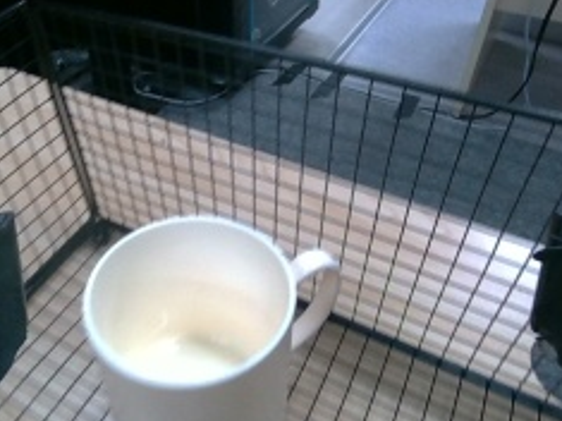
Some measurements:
Between the spot at 450,15 and the mug near 202,340, the one lying at greater depth is the spot at 450,15.
Between the spot at 465,27 and the spot at 87,386, the one lying at greater depth is the spot at 465,27.
Between the spot at 474,278 and the spot at 448,72, the one lying at greater depth is the spot at 448,72.
Between the spot at 228,17 and the spot at 44,240, the one lying at greater depth is the spot at 228,17.
The actual distance between the mug near 202,340 and the spot at 474,278 is close to one hundred seventy-four millimetres.
The Euclidean distance from the spot at 228,17 to the spot at 87,386 measures one thousand two hundred twenty-two millimetres.
